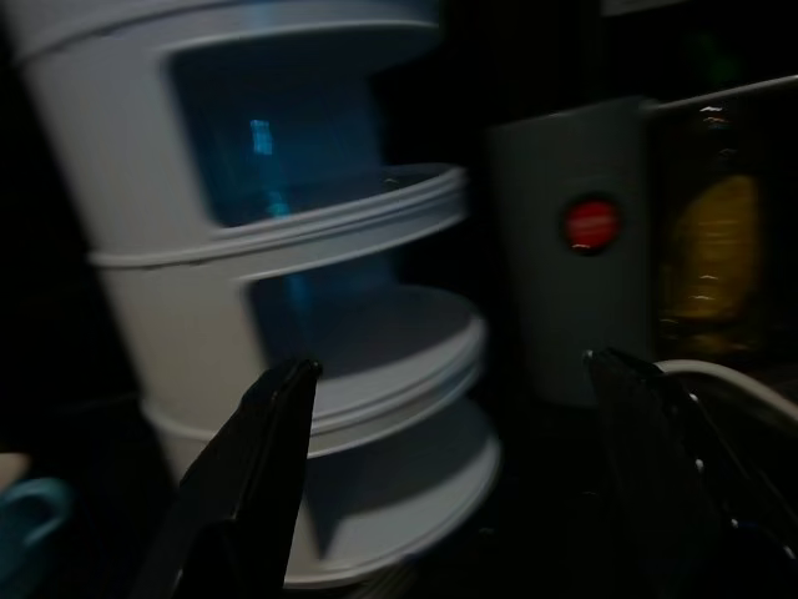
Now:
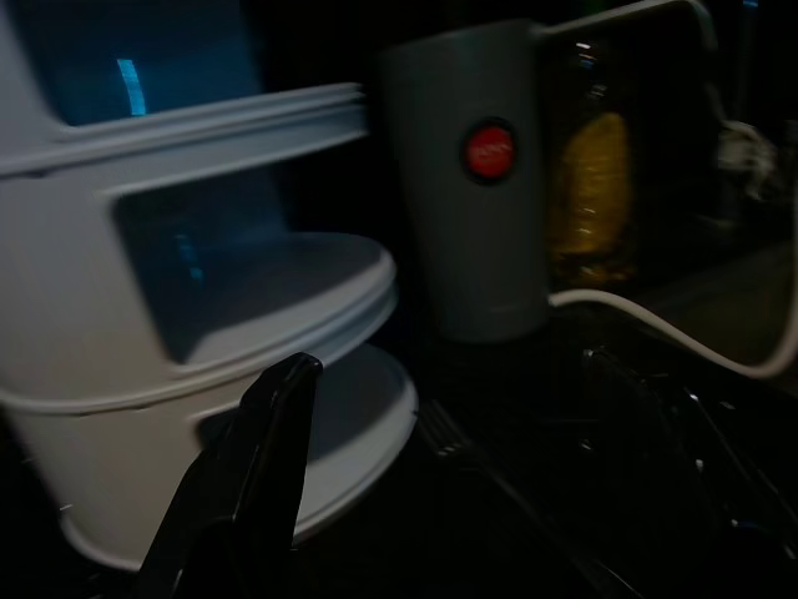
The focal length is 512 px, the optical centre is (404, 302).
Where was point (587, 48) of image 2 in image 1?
[718, 110]
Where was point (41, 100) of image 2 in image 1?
[203, 209]
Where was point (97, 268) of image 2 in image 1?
[230, 334]
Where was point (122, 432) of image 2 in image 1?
hidden
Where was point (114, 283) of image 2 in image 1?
[241, 347]
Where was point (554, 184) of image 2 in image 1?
[669, 246]
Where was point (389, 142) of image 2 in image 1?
[495, 208]
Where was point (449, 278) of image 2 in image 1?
[544, 339]
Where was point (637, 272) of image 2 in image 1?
[763, 344]
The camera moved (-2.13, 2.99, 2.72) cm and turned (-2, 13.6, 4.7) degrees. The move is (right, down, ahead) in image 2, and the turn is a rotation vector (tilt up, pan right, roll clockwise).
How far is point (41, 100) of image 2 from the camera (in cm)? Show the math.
In image 1: (203, 209)
Lens distortion: small
Without the rotation = (203, 209) rotated by (2, -13.6, -4.7) degrees = (34, 201)
Disparity in y = 201 − 100 = 101 px
Pixels from centre = 201 − 302 = -101 px
Depth = (focal length × move down − pixels from centre × move ahead) / disparity = (512 × 2.99 − (-101) × 2.72) / 101 = (1530.88 − (-274.72)) / 101 = 1805.6 / 101 = 17.9 cm
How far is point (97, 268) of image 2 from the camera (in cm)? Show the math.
In image 1: (230, 334)
Lens distortion: small
Without the rotation = (230, 334) rotated by (2, -13.6, -4.7) degrees = (83, 340)
Disparity in y = 340 − 268 = 72 px
Pixels from centre = 340 − 302 = 38 px
Depth = (focal length × move down − pixels from centre × move ahead) / disparity = (512 × 2.99 − 38 × 2.72) / 72 = (1530.88 − 103.36) / 72 = 1427.52 / 72 = 19.8 cm
